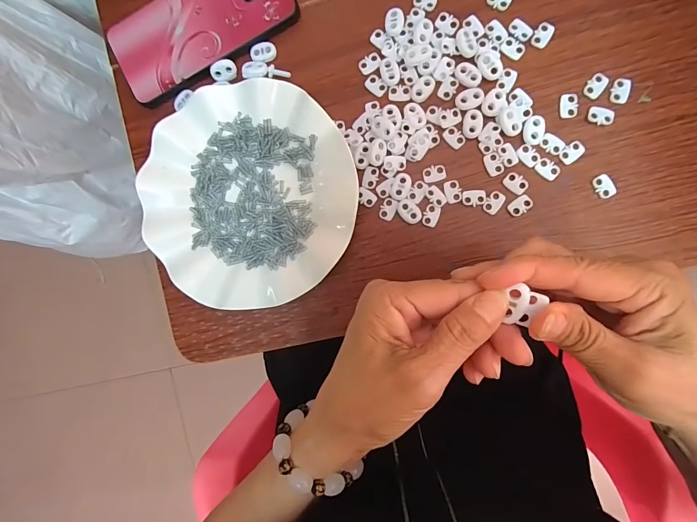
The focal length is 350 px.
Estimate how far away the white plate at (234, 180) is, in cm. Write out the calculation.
Opposite edges: (244, 80), (244, 311)
Real size ≈ 19.8 cm
Size in pixels = 311 − 80 = 231 px
Distance = focal length × real size ÷ size in pixels = 350 × 19.8 ÷ 231 = 30.0 cm
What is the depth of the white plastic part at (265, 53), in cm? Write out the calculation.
Opposite edges: (249, 52), (277, 52)
Real size ≈ 2.4 cm
Size in pixels = 277 − 249 = 28 px
Distance = focal length × real size ÷ size in pixels = 350 × 2.4 ÷ 28 = 30.0 cm
